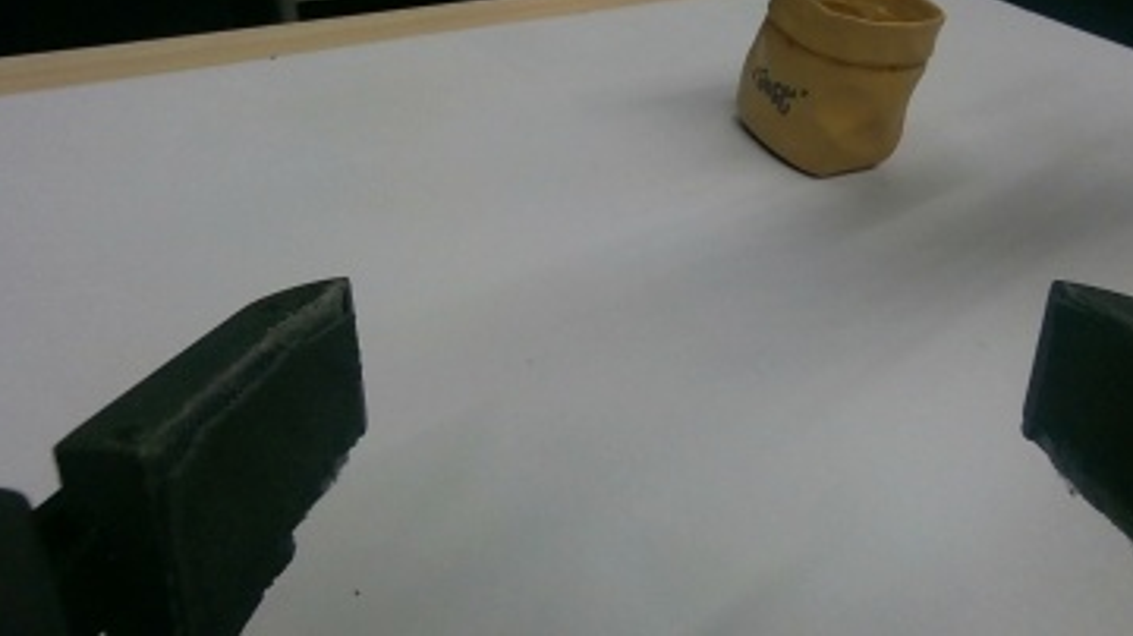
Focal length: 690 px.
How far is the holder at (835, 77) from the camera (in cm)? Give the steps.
Actual size ≈ 7.6 cm
Edges: (760, 29), (926, 65)
Size in pixels = √((926 − 760)² + (65 − 29)²) = 170 px
Distance from the camera = focal length × actual size / size in pixels = 690 × 7.6 / 170 = 30.8 cm
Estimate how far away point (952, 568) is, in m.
0.182
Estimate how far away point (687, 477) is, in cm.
19.4
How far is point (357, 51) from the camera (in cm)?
37.6
